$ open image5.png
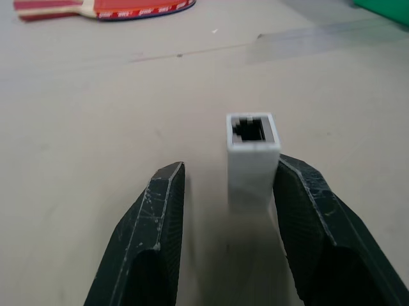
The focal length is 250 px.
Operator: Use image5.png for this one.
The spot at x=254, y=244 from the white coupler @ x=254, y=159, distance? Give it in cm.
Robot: 3.3
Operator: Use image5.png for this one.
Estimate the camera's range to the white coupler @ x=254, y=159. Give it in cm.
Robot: 8.3
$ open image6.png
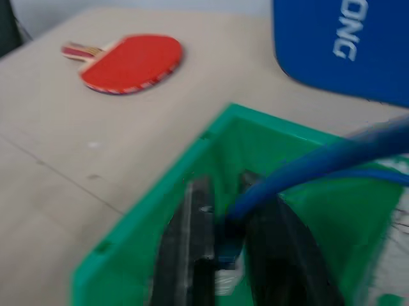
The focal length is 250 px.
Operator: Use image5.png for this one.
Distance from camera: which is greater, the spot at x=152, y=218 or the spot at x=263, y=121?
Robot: spot at x=263, y=121
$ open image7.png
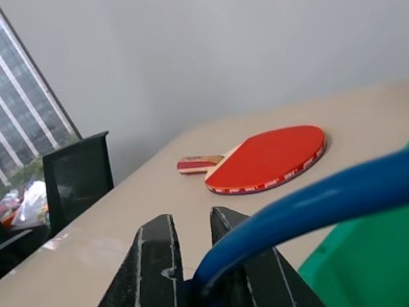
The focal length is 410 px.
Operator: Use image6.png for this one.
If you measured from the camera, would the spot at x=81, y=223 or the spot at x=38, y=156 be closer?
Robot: spot at x=81, y=223
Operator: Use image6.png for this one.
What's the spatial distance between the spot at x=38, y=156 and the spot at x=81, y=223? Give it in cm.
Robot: 13.4
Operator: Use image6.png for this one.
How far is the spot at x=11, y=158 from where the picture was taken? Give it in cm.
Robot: 32.0
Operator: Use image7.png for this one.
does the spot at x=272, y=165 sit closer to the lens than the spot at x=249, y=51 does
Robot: Yes
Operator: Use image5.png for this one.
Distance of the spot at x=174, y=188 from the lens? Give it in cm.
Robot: 7.9
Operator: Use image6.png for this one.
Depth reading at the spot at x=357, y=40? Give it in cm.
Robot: 22.2
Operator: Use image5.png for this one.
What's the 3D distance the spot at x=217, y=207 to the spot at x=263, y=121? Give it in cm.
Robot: 4.0
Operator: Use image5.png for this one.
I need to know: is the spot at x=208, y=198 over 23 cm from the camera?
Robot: No
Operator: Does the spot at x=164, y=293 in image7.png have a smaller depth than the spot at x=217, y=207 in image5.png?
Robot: Yes
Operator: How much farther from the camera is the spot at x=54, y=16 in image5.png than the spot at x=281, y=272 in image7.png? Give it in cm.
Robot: 26.9
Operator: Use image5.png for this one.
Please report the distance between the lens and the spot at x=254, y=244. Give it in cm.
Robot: 9.3
